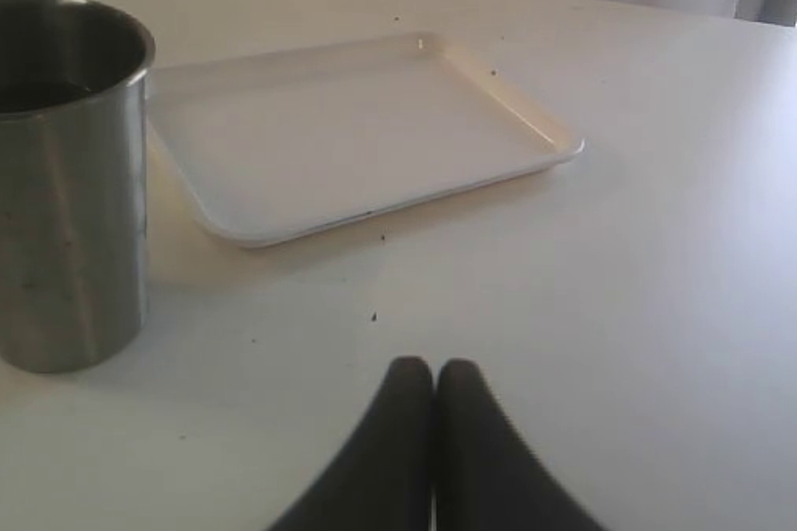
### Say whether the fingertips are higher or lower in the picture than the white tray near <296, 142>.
lower

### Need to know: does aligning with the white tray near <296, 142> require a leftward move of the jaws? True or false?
true

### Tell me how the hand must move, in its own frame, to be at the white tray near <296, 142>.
74 mm to the left, then 38 mm down, then 348 mm forward

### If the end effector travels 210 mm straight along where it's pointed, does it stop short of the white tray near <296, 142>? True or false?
true

